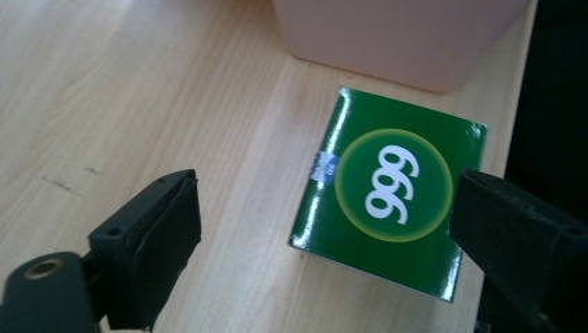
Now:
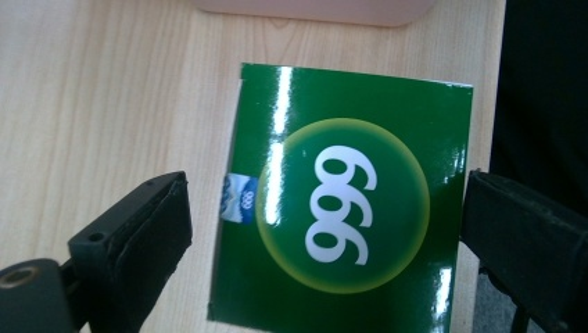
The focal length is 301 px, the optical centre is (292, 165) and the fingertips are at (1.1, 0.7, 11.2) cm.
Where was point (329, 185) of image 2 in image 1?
[387, 169]
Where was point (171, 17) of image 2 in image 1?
[270, 57]
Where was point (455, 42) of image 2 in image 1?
[479, 110]
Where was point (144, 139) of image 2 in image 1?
[232, 137]
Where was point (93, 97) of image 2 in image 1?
[200, 100]
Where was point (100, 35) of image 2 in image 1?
[216, 60]
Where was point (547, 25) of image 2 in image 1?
[553, 115]
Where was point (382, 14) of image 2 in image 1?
[425, 81]
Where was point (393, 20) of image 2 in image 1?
[433, 87]
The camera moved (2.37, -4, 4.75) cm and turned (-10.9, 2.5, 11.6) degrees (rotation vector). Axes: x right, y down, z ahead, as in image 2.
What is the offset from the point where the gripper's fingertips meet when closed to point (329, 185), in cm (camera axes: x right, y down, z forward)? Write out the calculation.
Same point in image 1: (387, 169)
Lens distortion: small
Without the rotation = (387, 169) rotated by (10.9, -2.5, -11.6) degrees = (368, 94)
Parallax in y = 94 - 185 = -91 px
Pixels from centre = 94 - 165 = -71 px
Depth = (focal length * move down - pixels from centre * move ahead) / parallax = (301 * (-4) - (-71) * 4.75) / (-91) = (-1204 - (-337.25)) / (-91) = -866.75 / (-91) = 9.5 cm
Right of the camera = (x - centre x) * depth / focal length = (329 - 292) * 9.5 / 301 = 1.2 cm
Down from the camera = (y - centre y) * depth / focal length = (185 - 165) * 9.5 / 301 = 0.6 cm
From the fingertips = (right, down, depth) - fingertips = (1.2, 0.6, 9.5) - (1.1, 0.7, 11.2) = (0.1, -0.1, -1.7) cm
Between the fingers? yes
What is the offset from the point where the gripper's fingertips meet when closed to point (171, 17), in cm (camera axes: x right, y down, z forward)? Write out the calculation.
Same point in image 1: (270, 57)
Lens distortion: small
Without the rotation = (270, 57) rotated by (10.9, -2.5, -11.6) degrees = (225, -5)
Parallax in x = 225 - 171 = 54 px
Pixels from centre = 225 - 292 = -67 px
Depth = (focal length * move right - pixels from centre * move ahead) / parallax = (301 * 2.37 - (-67) * 4.75) / 54 = (713.37 - (-318.25)) / 54 = 1031.62 / 54 = 19.1 cm
Right of the camera ~ -7.8 cm
Down from the camera ~ -9.5 cm
From the fingertips = (right, down, depth) - fingertips = (-7.8, -9.5, 19.1) - (1.1, 0.7, 11.2) = (-8.9, -10.2, 7.9) cm
Between the fingers? no
